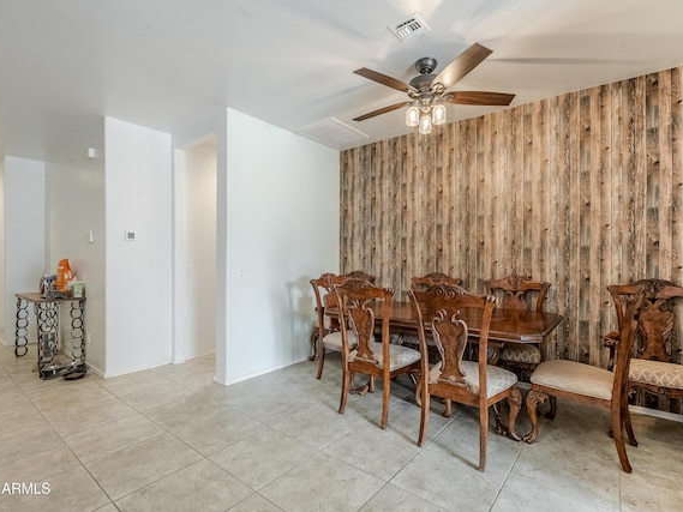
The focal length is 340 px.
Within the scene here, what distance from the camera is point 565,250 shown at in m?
3.08

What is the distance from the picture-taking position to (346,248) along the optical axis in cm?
476

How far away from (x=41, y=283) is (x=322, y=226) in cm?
391

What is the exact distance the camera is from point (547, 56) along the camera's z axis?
2.47 metres

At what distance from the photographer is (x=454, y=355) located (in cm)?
211

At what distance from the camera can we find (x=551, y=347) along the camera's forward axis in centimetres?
310

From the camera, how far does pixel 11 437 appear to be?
95.0 inches

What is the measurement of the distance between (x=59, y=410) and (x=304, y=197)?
10.1 ft

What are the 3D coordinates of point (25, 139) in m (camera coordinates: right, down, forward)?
(-3.79, -1.40, 4.16)

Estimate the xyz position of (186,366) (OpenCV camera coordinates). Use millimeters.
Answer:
(-1783, 1273, 3955)

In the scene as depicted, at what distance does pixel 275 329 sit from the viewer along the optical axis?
152 inches

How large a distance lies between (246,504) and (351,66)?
9.55ft

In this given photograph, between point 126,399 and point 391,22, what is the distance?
3.62 m

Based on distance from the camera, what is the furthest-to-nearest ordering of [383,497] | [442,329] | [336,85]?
[336,85], [442,329], [383,497]

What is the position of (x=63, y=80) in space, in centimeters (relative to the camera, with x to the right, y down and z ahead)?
(-225, -142, 279)

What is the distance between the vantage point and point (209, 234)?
4.45 metres

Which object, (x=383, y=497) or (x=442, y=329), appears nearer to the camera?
(x=383, y=497)

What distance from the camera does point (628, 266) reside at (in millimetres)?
2787

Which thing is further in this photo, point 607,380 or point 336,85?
point 336,85

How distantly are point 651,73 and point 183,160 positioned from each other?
4.59 meters

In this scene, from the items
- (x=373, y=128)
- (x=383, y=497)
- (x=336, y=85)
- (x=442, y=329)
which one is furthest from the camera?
(x=373, y=128)

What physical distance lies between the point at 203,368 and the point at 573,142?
441cm
